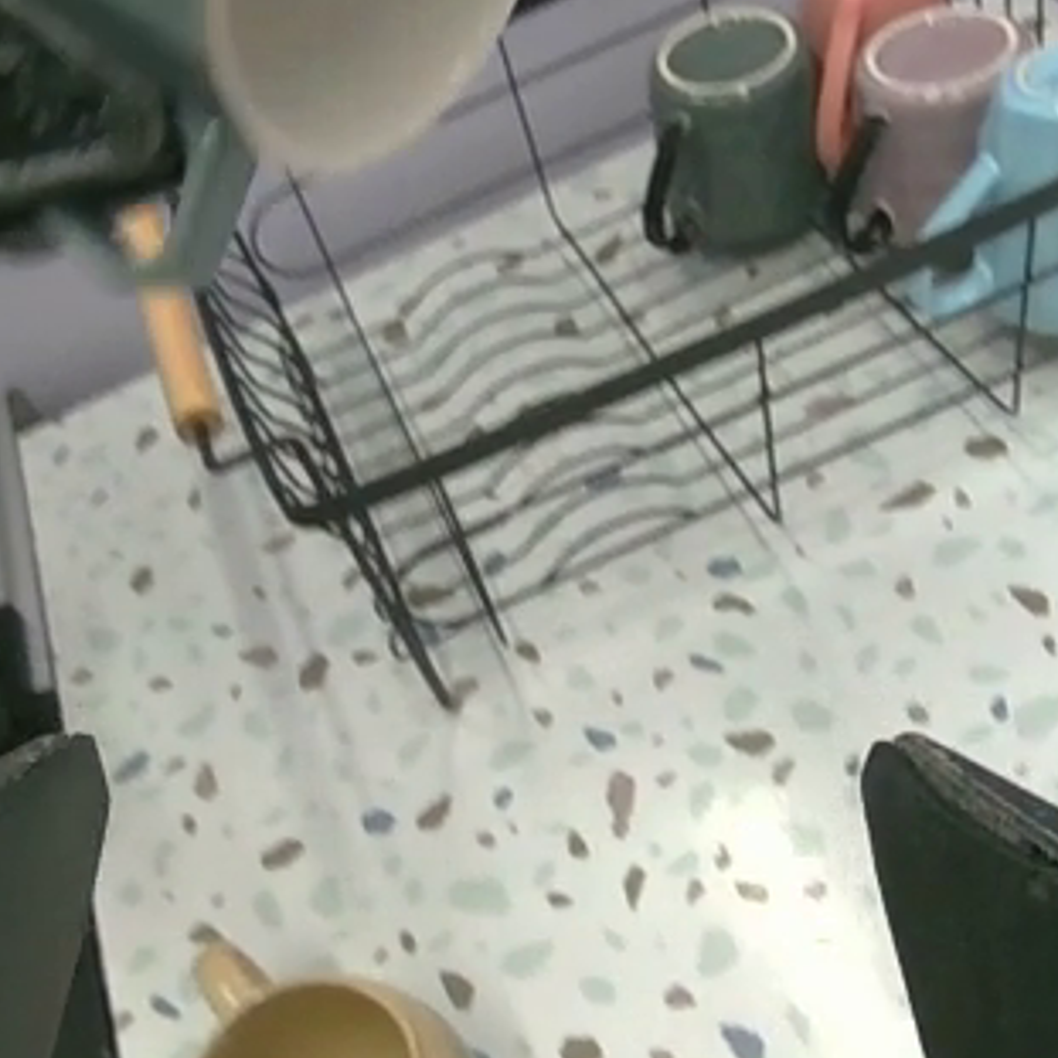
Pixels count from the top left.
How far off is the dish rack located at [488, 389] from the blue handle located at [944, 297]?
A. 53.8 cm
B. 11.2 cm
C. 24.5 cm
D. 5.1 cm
C
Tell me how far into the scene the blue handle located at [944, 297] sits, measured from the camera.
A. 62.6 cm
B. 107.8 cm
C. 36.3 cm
A
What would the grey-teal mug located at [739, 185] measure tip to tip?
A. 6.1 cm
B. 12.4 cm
B
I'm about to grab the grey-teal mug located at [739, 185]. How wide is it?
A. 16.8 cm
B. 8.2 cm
B
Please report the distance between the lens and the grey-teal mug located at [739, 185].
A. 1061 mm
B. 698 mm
B
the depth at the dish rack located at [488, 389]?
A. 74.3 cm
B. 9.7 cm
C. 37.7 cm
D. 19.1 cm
A
